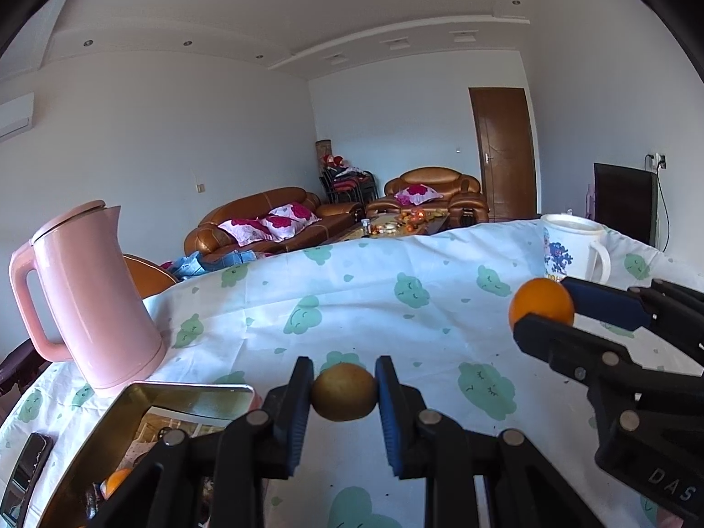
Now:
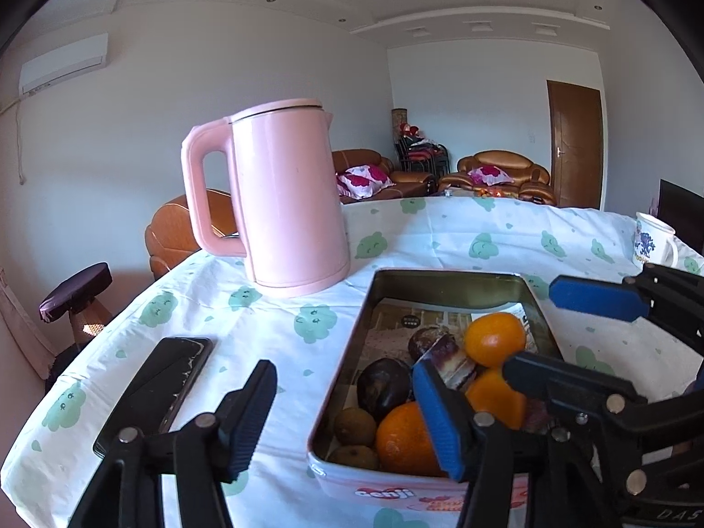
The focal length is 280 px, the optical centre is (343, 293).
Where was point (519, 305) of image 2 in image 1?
hidden
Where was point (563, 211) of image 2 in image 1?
[435, 238]
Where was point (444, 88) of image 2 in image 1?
[365, 113]
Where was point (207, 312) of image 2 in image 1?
[60, 409]
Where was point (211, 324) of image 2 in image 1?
[59, 422]
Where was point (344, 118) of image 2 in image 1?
[266, 158]
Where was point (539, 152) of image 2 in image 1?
[467, 161]
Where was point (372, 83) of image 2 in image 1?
[293, 118]
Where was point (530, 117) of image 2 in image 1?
[454, 129]
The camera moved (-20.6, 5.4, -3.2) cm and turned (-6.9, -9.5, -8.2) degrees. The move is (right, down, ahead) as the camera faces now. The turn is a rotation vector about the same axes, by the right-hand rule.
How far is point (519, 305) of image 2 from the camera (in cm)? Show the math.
Same point in image 1: hidden, so can't triangulate
Depth ≈ 22.8 cm
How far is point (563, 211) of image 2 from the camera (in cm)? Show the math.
Same point in image 1: (435, 238)
Lens distortion: too large to triangulate
Depth ≈ 39.8 cm
